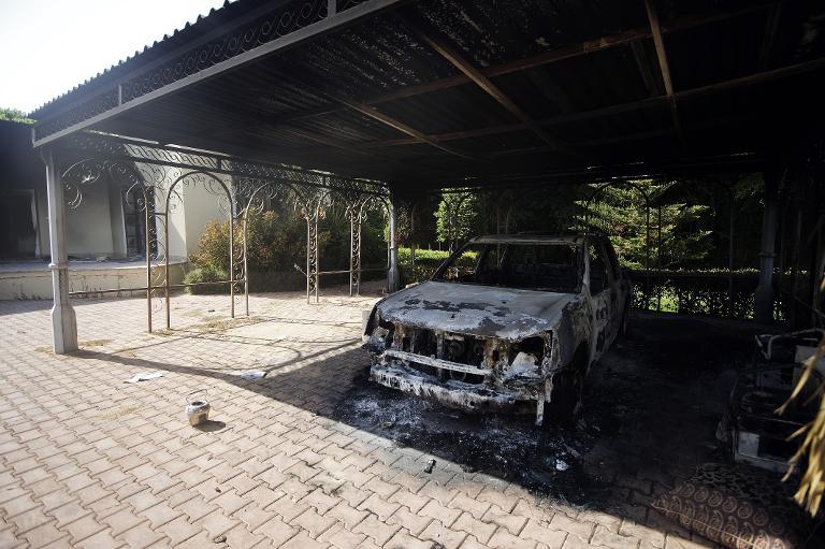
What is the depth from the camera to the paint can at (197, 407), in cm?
425.0
